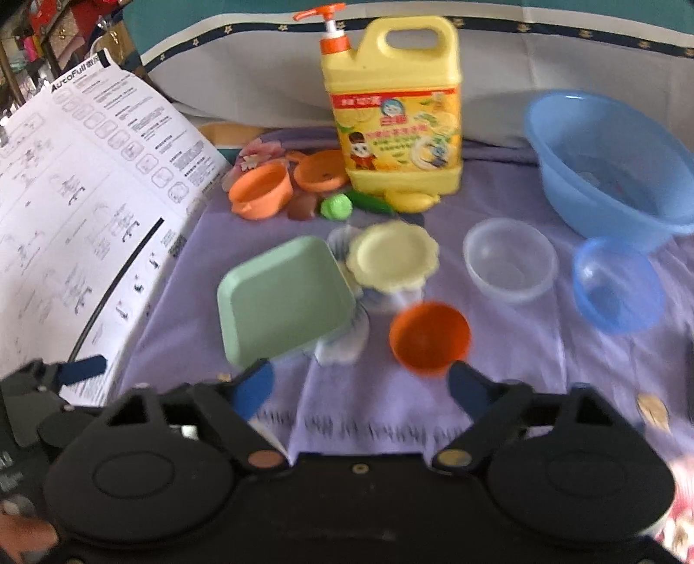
Please report the distance between the lens and the cloth at [390, 411].
25.2 centimeters
The yellow plate at [392, 254] to the small blue bowl at [618, 284], how far?
26.1 centimeters
Relative to the camera, is the spot at pixel [145, 307] farther off than the small blue bowl at [618, 284]? Reply YES or NO.
YES
